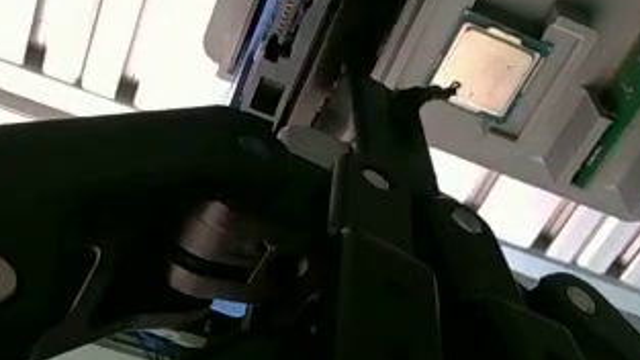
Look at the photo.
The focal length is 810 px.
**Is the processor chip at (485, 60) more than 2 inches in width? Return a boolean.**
false

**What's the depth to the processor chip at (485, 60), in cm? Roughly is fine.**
approximately 31 centimeters

